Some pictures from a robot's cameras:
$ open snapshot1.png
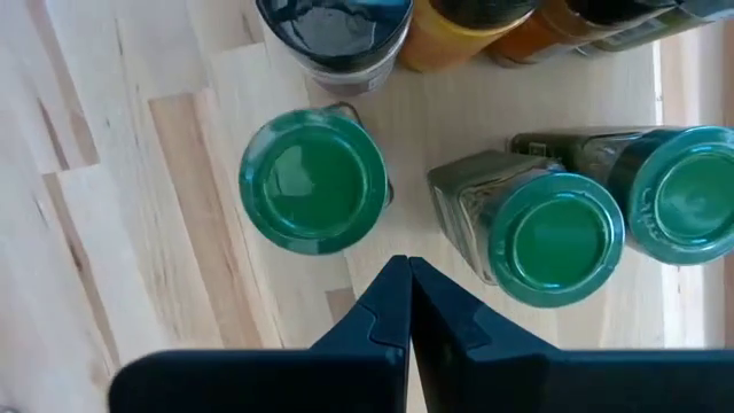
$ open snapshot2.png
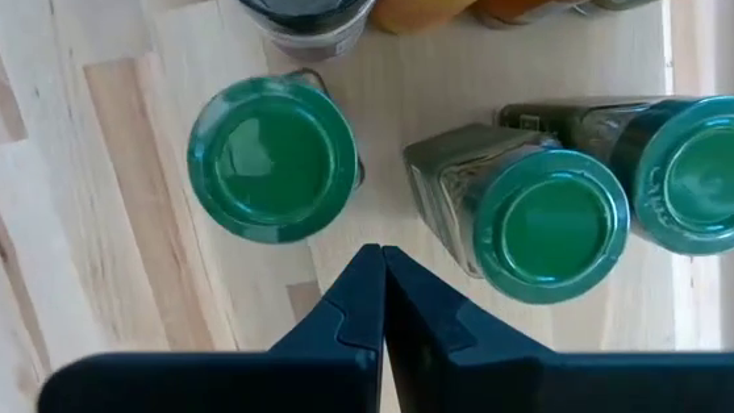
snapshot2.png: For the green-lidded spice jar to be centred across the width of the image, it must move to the left.
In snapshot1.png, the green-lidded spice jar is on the right.
